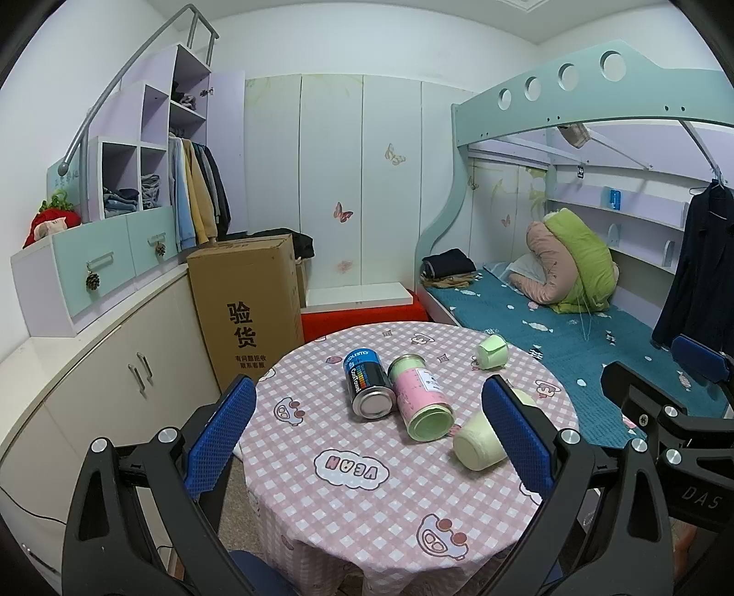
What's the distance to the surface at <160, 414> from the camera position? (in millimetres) Roughly 732mm.
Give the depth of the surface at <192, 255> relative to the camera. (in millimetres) Maybe 1030mm.
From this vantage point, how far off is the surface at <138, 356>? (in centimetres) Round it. Roughly 67cm.
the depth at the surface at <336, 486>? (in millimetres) Its depth is about 291mm.
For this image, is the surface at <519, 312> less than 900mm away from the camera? no
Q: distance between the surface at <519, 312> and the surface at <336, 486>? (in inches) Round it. Around 55in.
